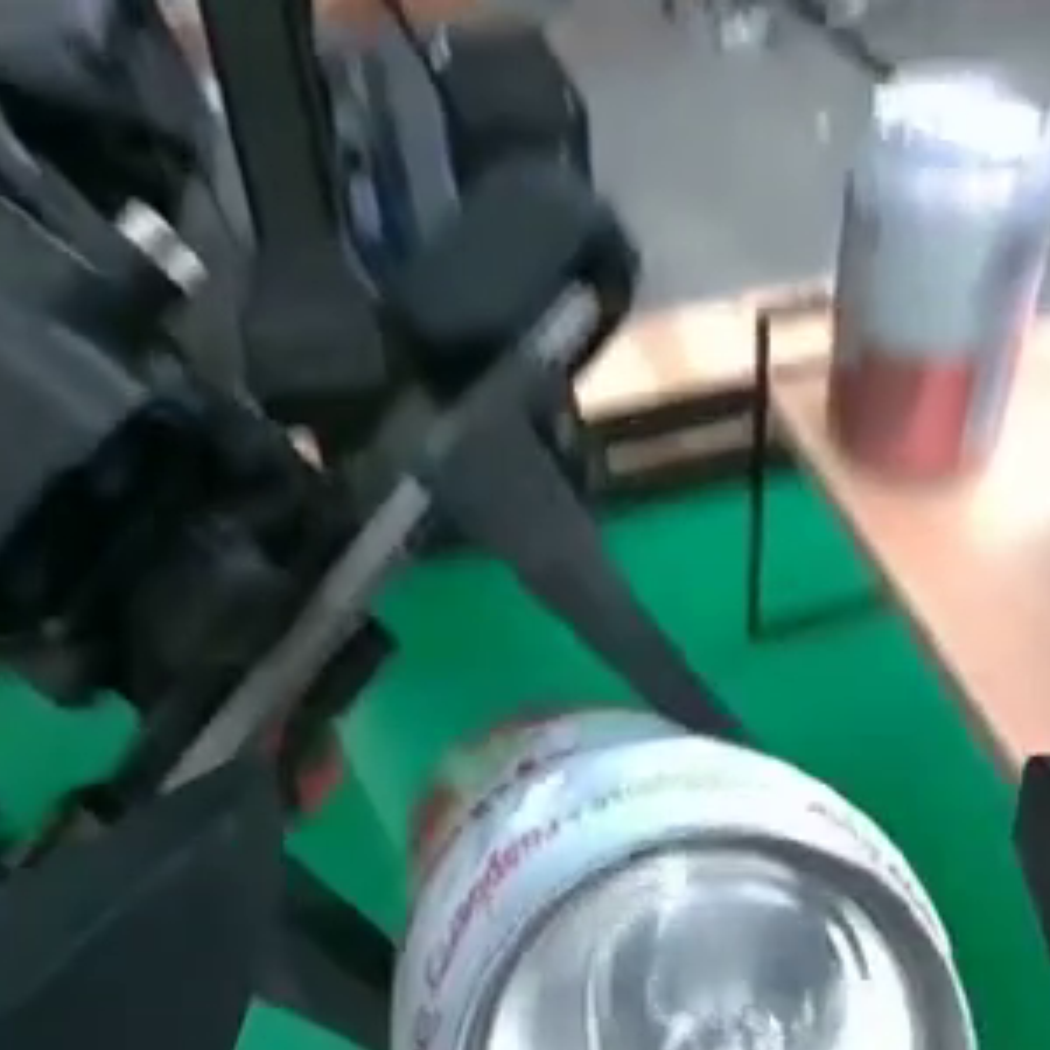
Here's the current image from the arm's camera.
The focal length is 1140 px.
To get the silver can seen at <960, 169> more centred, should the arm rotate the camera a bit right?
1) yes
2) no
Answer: 1)
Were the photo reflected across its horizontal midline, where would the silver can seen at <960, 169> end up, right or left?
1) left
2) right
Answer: 2)
